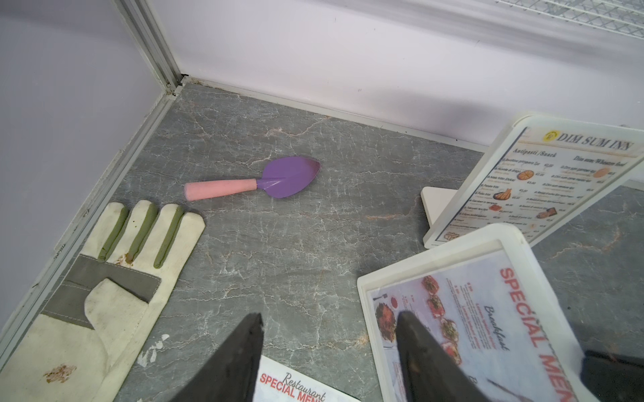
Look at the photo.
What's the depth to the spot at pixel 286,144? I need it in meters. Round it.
0.43
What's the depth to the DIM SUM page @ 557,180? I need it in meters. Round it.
0.26
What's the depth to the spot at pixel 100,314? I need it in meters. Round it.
0.28
